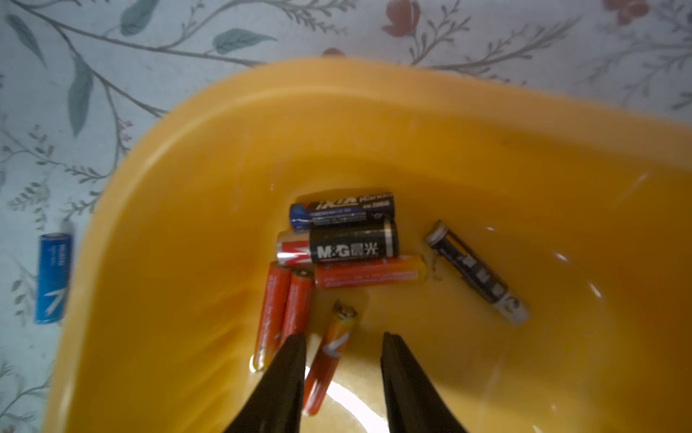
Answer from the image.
Input: What depth would a depth sensor at the camera report for the blue-and-black battery @ 340,210?
Output: 10 centimetres
Input: Let me check the distance from the slim black battery @ 479,271 to the surface at 245,333.
Output: 10 centimetres
Input: Does the surface at 259,392 or the slim black battery @ 479,271 sit farther from the camera?
Output: the slim black battery @ 479,271
Input: Tell me if the thin orange battery @ 329,355 is beyond 7 centimetres from the camera.
Output: yes
Input: Give me the range from the camera to the surface at 375,21.
Output: 11 centimetres
Input: Along the viewing direction, how far away is the surface at 391,235?
Output: 9 centimetres
Input: How far does the camera sit from the surface at 382,254?
Output: 9 centimetres
